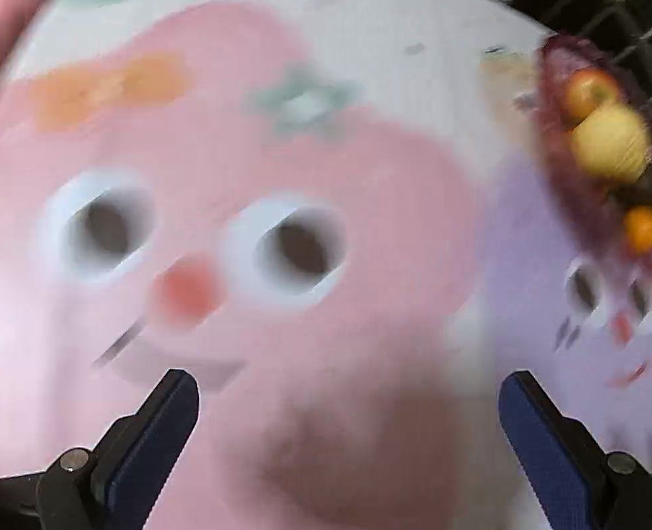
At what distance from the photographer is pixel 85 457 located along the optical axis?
0.235 ft

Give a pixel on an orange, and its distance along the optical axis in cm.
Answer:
[651, 228], 28.0 cm

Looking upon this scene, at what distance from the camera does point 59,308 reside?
0.18m

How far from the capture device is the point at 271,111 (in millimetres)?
256

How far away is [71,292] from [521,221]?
0.31 metres

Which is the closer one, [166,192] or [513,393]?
[513,393]

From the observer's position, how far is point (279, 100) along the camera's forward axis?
0.854 ft

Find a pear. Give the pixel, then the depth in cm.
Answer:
(611, 143), 22.6 cm

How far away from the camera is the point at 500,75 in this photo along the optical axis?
354mm

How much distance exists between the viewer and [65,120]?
0.687ft

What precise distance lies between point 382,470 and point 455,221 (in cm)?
17.1

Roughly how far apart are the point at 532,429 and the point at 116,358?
0.611ft

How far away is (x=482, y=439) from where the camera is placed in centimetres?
23.4

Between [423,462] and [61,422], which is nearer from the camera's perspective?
[61,422]

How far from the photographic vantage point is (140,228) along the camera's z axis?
209 millimetres

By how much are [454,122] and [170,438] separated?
302 mm

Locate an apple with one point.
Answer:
(591, 91)

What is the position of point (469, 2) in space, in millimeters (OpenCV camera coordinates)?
(164, -306, 387)

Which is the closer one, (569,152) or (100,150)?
(100,150)

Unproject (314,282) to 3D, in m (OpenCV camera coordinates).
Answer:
(-0.006, 0.010, 0.231)
